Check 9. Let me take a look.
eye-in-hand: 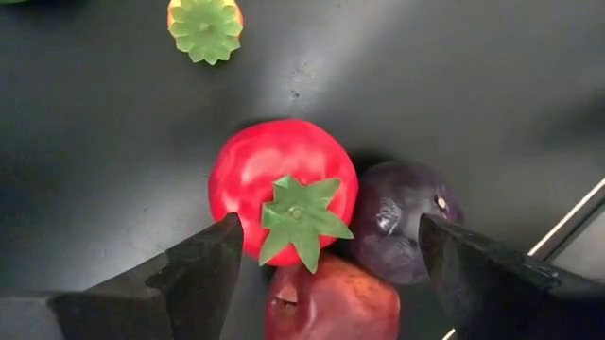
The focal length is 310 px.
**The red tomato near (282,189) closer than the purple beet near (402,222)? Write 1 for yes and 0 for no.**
1

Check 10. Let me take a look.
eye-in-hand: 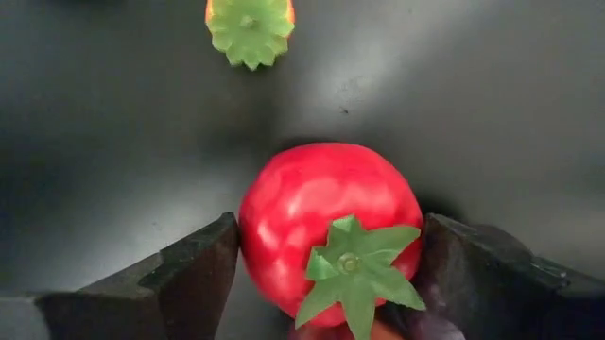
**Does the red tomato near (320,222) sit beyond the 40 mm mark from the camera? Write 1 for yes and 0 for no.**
1

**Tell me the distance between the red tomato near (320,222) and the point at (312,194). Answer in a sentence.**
The actual distance between the red tomato near (320,222) and the point at (312,194) is close to 9 mm.

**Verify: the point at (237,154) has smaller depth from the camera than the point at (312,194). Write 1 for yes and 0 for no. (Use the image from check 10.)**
0

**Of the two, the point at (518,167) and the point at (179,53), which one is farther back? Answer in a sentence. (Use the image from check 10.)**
Comparing the point at (179,53) and the point at (518,167), the more distant object is the point at (518,167).

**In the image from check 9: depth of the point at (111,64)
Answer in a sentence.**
The distance between the camera and the point at (111,64) comes out to 150 mm.

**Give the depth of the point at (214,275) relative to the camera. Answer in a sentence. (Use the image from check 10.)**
In camera coordinates, the point at (214,275) has a depth of 82 mm.

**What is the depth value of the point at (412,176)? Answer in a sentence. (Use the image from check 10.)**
Seen from the camera, the point at (412,176) lies at a depth of 155 mm.

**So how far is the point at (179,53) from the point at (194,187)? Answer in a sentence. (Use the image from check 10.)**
The distance from the point at (179,53) to the point at (194,187) is 61 mm.

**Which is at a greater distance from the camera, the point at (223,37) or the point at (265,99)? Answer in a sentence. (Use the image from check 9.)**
As for the point at (223,37) and the point at (265,99), the farther away is the point at (265,99).

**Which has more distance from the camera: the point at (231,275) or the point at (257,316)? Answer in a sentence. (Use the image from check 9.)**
Of the point at (257,316) and the point at (231,275), the more remote from the camera is the point at (257,316).

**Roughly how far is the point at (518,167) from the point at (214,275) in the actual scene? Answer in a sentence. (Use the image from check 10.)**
The point at (518,167) and the point at (214,275) are 160 mm apart.

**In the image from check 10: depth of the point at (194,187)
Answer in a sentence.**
Seen from the camera, the point at (194,187) lies at a depth of 147 mm.

